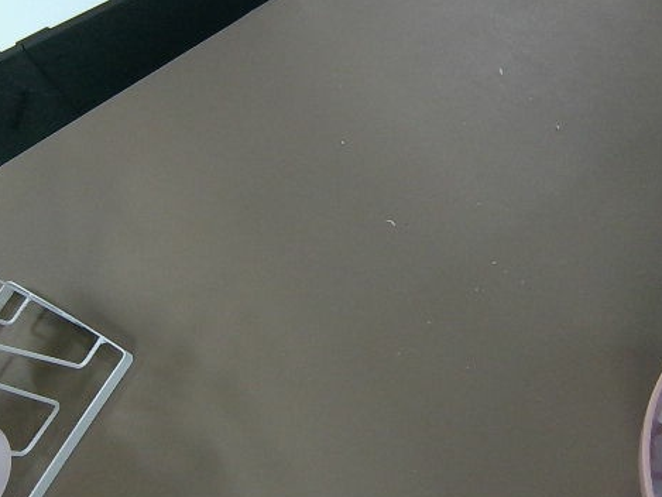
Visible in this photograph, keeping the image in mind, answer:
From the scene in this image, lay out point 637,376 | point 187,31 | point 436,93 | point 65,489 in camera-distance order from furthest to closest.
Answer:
point 187,31, point 436,93, point 65,489, point 637,376

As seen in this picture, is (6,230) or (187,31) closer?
(6,230)

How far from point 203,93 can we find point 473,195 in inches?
10.26

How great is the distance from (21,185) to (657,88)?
546 mm

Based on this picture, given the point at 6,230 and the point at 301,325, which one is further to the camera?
the point at 6,230

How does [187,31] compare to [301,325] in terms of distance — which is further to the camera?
[187,31]

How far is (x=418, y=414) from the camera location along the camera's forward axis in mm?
456

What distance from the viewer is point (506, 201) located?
508mm

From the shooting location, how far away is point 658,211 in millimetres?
485

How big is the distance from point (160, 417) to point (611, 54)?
462mm

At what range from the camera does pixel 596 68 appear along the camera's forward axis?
1.774 ft

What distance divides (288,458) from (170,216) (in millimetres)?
223

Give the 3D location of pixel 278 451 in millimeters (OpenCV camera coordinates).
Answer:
(-37, 142, 461)

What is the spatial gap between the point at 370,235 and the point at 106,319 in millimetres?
220

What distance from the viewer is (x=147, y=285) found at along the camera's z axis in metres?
0.529

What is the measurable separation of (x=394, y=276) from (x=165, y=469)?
21.7 cm

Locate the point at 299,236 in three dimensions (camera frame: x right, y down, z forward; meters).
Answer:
(-0.025, -0.010, 0.525)

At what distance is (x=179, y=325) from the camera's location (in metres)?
0.511

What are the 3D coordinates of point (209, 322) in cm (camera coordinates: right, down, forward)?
(-9.4, 5.7, 50.7)

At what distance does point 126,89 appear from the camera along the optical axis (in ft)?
2.008

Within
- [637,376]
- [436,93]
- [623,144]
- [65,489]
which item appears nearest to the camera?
[637,376]

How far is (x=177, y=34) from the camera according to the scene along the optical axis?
0.642 meters

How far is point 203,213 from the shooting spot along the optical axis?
54.7cm
